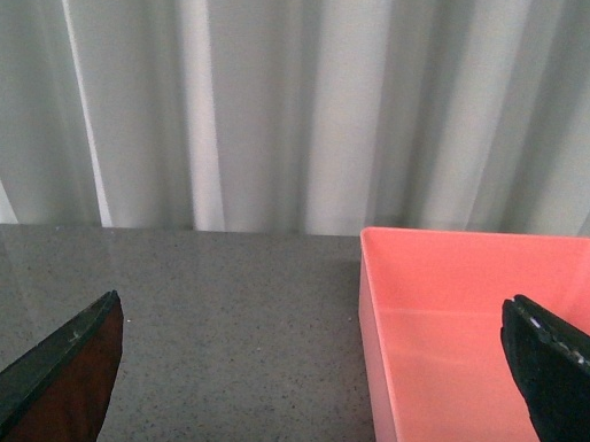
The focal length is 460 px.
Operator: Which way and how far, horizontally and vertically, to line the fingers up with the pink bin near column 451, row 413?
1) right by 15.8 cm and up by 29.8 cm
2) right by 15.8 cm and down by 29.8 cm
3) left by 15.8 cm and up by 29.8 cm
4) left by 15.8 cm and down by 29.8 cm
Robot: 2) right by 15.8 cm and down by 29.8 cm
Operator: how far till the fingertips are even with the pink bin
1) 47.8 cm
2) 18.3 cm
3) 11.3 cm
4) 29.6 cm
Robot: 2) 18.3 cm
